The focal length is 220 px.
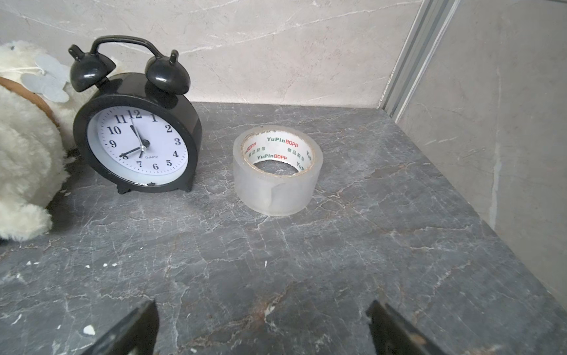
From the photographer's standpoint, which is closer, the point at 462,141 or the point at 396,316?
the point at 396,316

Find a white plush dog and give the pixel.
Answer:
[2,158]

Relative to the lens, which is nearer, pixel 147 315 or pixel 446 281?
pixel 147 315

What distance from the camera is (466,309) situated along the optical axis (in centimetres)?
19.4

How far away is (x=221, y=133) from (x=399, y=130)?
0.30 meters

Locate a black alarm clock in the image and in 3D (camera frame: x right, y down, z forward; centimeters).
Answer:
[138, 142], at (-13.9, -3.1, 20.2)

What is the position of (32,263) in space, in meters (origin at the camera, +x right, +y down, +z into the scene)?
(-0.206, 0.066, 0.163)

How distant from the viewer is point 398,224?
0.25m

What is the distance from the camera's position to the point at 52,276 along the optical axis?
15.9 centimetres

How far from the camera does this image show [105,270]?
16.9 centimetres

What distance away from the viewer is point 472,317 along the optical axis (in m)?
0.19

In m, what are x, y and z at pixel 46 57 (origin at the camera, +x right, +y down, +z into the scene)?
(-0.245, -0.115, 0.212)

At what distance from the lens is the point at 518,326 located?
19.1 centimetres

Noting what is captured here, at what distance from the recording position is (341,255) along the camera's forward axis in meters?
0.21

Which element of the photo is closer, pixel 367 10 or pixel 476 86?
pixel 476 86

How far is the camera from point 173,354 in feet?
0.46

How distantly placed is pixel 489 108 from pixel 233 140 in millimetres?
355

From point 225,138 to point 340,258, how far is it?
213mm
